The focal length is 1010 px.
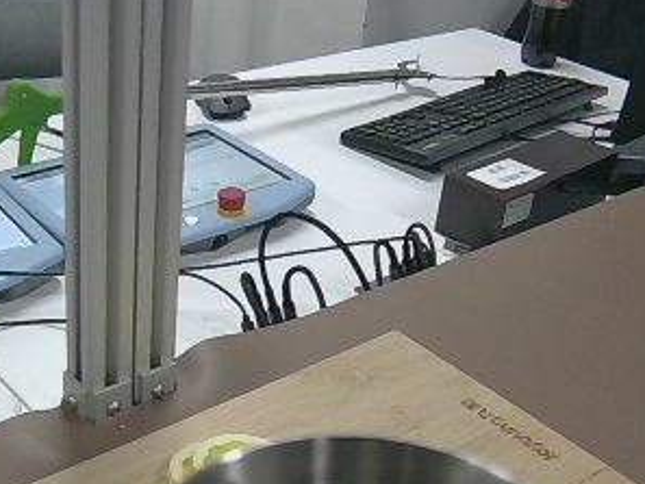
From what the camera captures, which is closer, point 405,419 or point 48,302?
point 405,419

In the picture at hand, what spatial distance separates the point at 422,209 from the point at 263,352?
1.693 feet

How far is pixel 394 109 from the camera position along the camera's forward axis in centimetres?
144.5

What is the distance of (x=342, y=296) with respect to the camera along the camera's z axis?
0.943 metres

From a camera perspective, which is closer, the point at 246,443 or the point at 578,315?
the point at 246,443

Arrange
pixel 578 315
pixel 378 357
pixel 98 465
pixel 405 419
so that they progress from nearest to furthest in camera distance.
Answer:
pixel 98 465
pixel 405 419
pixel 378 357
pixel 578 315

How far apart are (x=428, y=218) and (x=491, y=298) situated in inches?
14.24

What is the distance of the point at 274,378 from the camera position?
2.151ft

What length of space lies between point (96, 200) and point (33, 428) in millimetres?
151

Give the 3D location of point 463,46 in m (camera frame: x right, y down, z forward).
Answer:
(0.235, -0.327, 1.742)

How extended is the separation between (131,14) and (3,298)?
46.5 centimetres

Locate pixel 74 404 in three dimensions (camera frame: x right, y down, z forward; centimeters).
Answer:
(-14.9, 9.8, 59.4)

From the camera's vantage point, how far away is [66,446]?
0.573 m

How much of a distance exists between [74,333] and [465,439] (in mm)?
240

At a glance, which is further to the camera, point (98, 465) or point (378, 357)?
point (378, 357)

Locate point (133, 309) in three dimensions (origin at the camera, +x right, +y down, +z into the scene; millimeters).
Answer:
(-110, 39, 580)

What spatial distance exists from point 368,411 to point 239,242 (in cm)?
44.1

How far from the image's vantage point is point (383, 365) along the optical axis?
66.2cm

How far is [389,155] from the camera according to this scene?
126.5 cm

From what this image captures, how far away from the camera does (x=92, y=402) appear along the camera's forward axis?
0.588 meters

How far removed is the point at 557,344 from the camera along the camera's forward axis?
743 mm

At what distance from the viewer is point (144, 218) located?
0.557 metres

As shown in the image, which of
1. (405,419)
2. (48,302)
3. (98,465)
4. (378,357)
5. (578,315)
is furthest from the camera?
(48,302)
